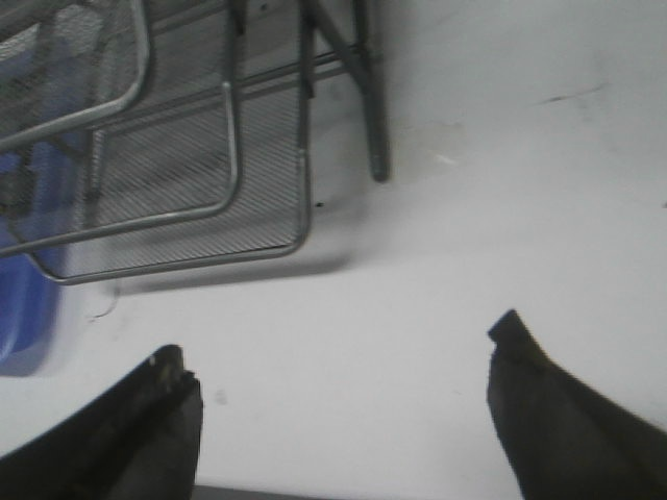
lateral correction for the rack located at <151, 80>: left
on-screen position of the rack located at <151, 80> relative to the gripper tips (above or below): above
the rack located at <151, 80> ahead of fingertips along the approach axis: 117 mm
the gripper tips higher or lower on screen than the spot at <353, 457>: higher
